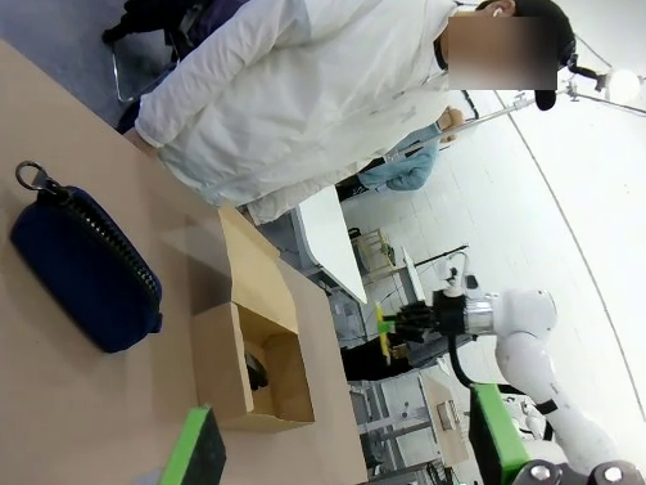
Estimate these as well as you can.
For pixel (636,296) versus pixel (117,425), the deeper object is pixel (636,296).
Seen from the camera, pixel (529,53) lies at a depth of 82.6 centimeters.
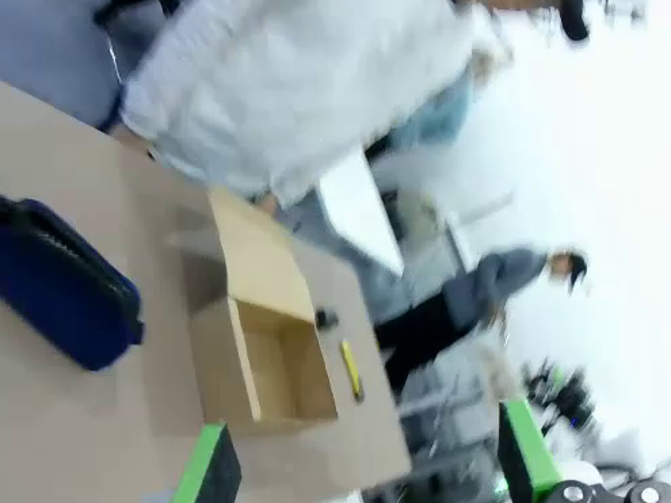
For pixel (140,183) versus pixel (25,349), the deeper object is pixel (140,183).
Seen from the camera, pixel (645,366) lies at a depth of 342.3 centimeters.
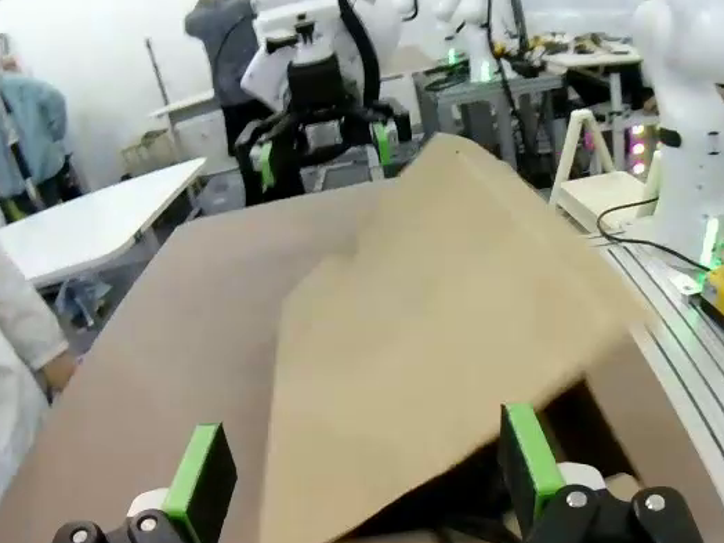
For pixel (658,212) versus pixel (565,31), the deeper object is pixel (565,31).
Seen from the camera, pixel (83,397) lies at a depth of 47.7 centimeters.
